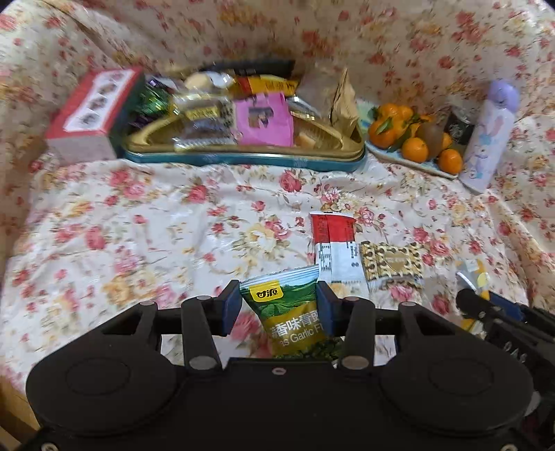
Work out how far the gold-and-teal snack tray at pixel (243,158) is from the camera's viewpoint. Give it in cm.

Maybe 27.5 cm.

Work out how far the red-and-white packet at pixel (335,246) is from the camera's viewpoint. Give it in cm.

Maybe 24.6 cm.

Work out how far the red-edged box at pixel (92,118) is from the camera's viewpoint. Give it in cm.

Maybe 22.6 cm.

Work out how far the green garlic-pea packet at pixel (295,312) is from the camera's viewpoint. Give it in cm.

Maybe 13.5 cm.

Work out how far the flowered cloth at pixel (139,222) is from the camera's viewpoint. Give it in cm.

Maybe 23.8 cm.

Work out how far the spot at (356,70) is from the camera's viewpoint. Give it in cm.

Maybe 35.3 cm.

